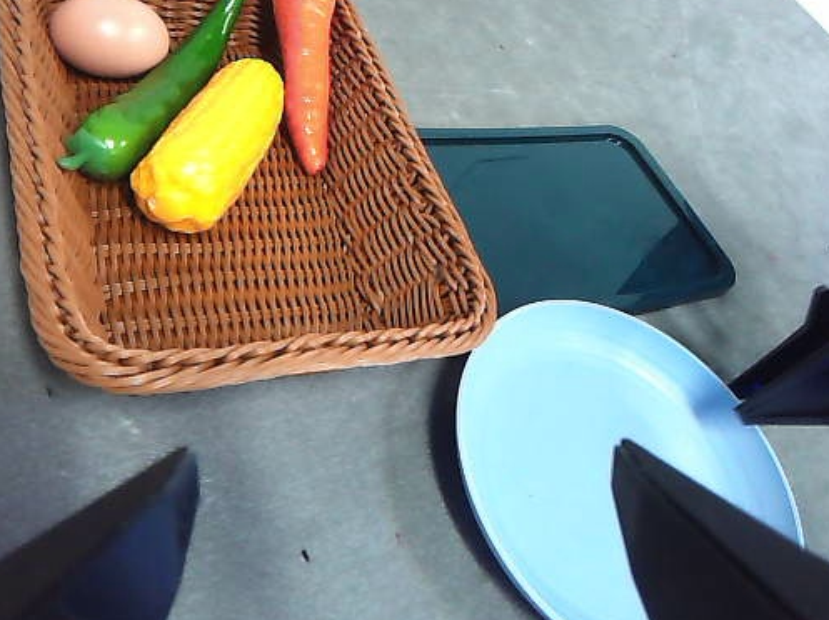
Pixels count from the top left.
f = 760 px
Seen from the camera, to align the gripper with the corn, should I move the corn left or right? right
Seen from the wrist camera, should the robot steer its gripper left or right to retreat from the corn? right
Scrolling through this picture from its lower end, which of the peach-coloured egg seen at [112, 35] or the corn do you come across first? the corn
Would the centre of the photo get closer to the plate seen at [571, 377] if the plate seen at [571, 377] were nudged slightly rightward? no
